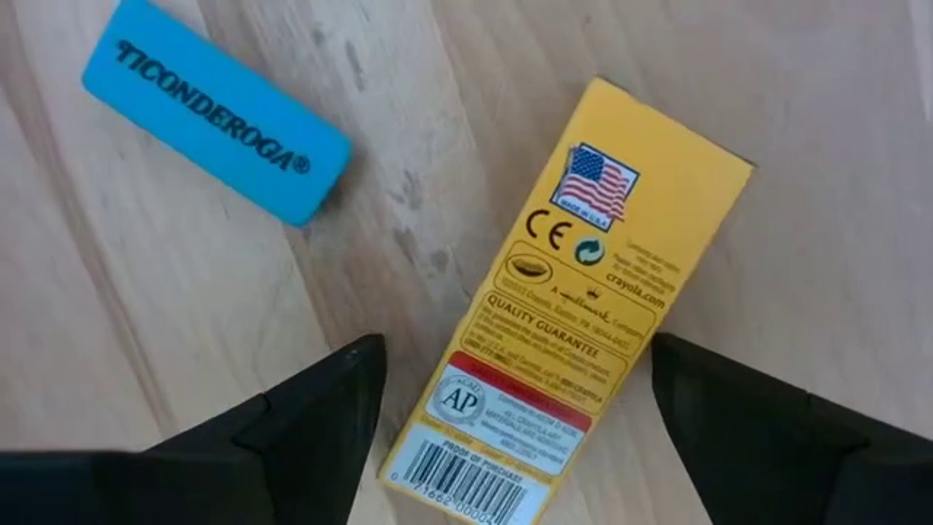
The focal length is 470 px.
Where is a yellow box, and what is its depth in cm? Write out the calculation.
Pixel: (639, 184)
Opposite edges: (487, 277), (635, 359)
Size in pixels = √((635 − 487)² + (359 − 277)²) = 169 px
Real size ≈ 3.6 cm
Distance from the camera = focal length × real size / size in pixels = 470 × 3.6 / 169 = 10.0 cm
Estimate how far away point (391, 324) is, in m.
0.105
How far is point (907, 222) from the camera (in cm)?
10.2
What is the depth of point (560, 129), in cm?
9.8
